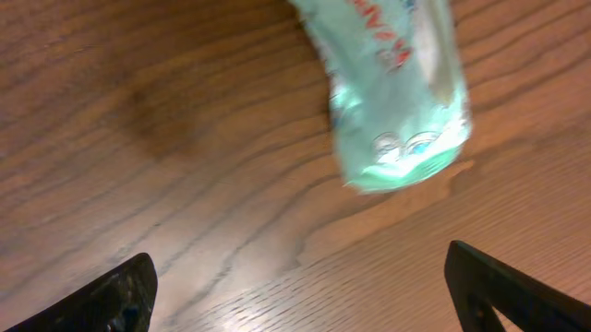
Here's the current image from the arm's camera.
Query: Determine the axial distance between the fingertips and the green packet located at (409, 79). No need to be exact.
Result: Still 6 centimeters.
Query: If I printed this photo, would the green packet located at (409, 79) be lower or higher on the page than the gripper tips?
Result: In the photo, the green packet located at (409, 79) appears higher than the gripper tips.
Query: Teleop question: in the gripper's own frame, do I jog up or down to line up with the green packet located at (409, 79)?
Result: It's up.
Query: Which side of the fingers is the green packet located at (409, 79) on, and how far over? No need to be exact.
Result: 5 centimeters to the right, approximately.
